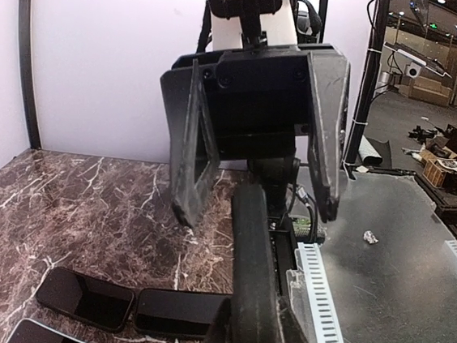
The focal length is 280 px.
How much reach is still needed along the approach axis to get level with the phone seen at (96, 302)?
14.4 cm
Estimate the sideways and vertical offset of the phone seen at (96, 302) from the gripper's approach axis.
left 21.6 cm, down 22.1 cm
